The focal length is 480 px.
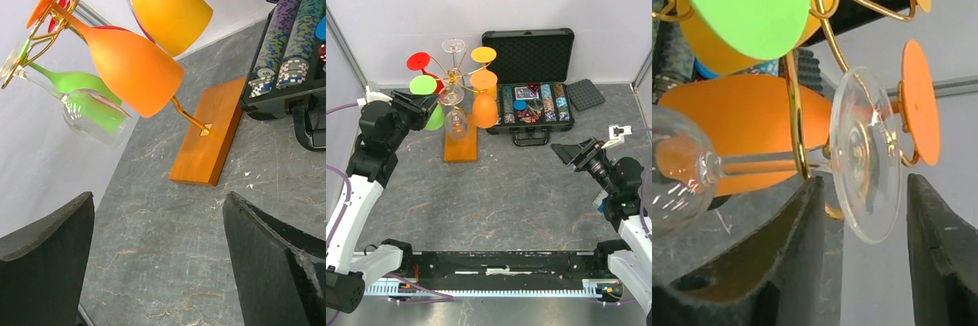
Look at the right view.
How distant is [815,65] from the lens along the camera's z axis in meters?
0.868

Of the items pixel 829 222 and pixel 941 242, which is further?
pixel 829 222

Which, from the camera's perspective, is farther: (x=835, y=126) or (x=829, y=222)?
(x=829, y=222)

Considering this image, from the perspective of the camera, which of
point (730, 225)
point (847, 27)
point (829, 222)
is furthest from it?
point (829, 222)

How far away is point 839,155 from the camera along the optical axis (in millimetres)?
175

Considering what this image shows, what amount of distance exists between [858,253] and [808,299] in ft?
2.874

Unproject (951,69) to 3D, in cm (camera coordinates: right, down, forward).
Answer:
(27.2, -18.5, 92.3)

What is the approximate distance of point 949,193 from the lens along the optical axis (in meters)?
0.920

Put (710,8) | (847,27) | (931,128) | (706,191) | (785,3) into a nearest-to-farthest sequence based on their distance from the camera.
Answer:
(710,8)
(785,3)
(706,191)
(931,128)
(847,27)

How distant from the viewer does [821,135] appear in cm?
30.6

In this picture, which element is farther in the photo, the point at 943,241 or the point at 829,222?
the point at 829,222

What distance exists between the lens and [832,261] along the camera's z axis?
0.917 metres

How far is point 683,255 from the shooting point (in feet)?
1.917

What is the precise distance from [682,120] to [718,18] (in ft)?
0.391

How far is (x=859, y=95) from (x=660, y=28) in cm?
37.5

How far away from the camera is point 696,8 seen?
0.378 ft

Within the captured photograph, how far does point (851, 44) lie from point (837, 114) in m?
0.720

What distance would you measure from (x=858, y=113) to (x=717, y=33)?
80 millimetres

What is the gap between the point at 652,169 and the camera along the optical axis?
22.1 cm

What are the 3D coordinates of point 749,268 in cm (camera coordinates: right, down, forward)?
(-1.0, 1.7, 8.3)

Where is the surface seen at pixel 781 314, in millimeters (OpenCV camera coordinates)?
(-4, 21, 70)

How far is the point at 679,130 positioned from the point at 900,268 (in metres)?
0.756

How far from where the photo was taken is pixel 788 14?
0.495ft
